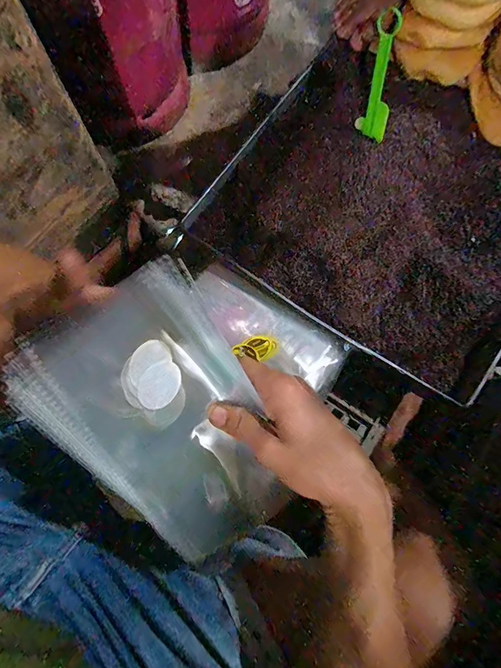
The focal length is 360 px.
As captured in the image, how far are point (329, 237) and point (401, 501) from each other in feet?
1.170

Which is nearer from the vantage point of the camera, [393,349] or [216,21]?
[393,349]

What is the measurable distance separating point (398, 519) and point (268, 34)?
1.132 m

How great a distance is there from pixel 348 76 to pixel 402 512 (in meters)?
0.618

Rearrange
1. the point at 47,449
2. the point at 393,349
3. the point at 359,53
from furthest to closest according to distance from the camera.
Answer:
1. the point at 359,53
2. the point at 393,349
3. the point at 47,449

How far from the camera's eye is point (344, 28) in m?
0.564

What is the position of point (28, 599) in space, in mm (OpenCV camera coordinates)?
(-197, 236, 313)

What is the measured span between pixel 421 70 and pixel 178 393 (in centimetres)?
58.8

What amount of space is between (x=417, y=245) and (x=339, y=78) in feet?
0.934

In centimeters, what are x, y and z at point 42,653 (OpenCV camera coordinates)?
(-17.8, 27.3, 30.3)

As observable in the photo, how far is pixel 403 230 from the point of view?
533 millimetres

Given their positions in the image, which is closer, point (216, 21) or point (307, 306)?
point (307, 306)

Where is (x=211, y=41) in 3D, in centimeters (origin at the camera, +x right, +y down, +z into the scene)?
(-9.3, -67.7, 82.1)

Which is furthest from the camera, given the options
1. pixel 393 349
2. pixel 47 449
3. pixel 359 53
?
pixel 359 53

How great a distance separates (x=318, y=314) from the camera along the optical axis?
0.522 m

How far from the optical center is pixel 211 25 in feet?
2.614

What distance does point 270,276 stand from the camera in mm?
530

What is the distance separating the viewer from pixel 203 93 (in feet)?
2.889

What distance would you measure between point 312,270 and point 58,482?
1.371 ft

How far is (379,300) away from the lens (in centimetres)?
52.2

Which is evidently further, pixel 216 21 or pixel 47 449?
pixel 216 21

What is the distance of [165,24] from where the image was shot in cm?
70.0

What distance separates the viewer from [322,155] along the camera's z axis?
0.529m
